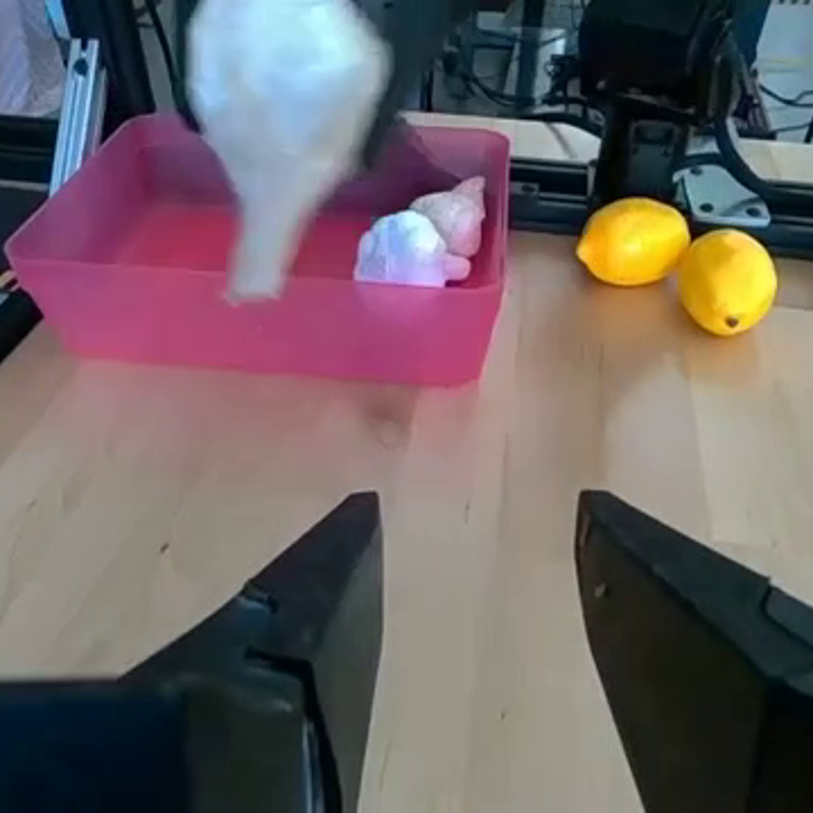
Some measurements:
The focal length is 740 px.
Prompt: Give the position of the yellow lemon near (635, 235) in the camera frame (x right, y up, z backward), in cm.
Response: (13.8, 9.9, -43.6)

